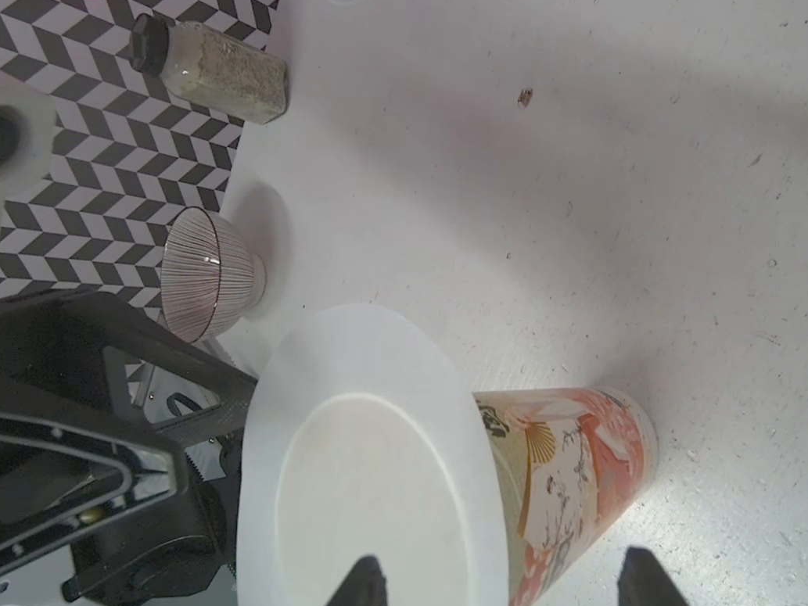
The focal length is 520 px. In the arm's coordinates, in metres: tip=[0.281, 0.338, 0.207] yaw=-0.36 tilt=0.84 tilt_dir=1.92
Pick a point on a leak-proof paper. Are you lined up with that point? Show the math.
Leak-proof paper: pixel (370, 510)
Spot straight below the gripper: (707, 447)
Gap right in the picture ~ -0.048 m
Gap up in the picture ~ 0.000 m
Picture right, in the arm's axes = (cos(yaw), sin(yaw)) = (cos(-0.36), sin(-0.36)) = (0.936, -0.352)
Picture up, in the arm's axes = (-sin(yaw), cos(yaw)) = (0.352, 0.936)
Move = gap right * picture right + gap up * picture up = -0.048 * (0.936, -0.352) + 0.000 * (0.352, 0.936) = (-0.045, 0.017) m
Target = tip + move = (0.281, 0.338) + (-0.045, 0.017) = (0.236, 0.355) m
Distance to move = sqrt((-0.045)**2 + 0.017**2) = 0.048 m
Lined up (within 0.02 m)? 0.048 >= 0.02, so no
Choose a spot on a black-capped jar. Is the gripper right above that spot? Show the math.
Black-capped jar: pixel (213, 68)
Spot straight below the gripper: (707, 447)
Gap right in the picture ~ -0.332 m
Gap up in the picture ~ 0.250 m
Picture right, in the arm's axes = (cos(yaw), sin(yaw)) = (cos(-0.36), sin(-0.36)) = (0.936, -0.352)
Picture up, in the arm's axes = (-sin(yaw), cos(yaw)) = (0.352, 0.936)
Move = gap right * picture right + gap up * picture up = -0.332 * (0.936, -0.352) + 0.250 * (0.352, 0.936) = (-0.223, 0.351) m
Target = tip + move = (0.281, 0.338) + (-0.223, 0.351) = (0.058, 0.689) m
Distance to move = sqrt((-0.223)**2 + 0.351**2) = 0.416 m
Lined up (within 0.02 m)? 0.416 >= 0.02, so no
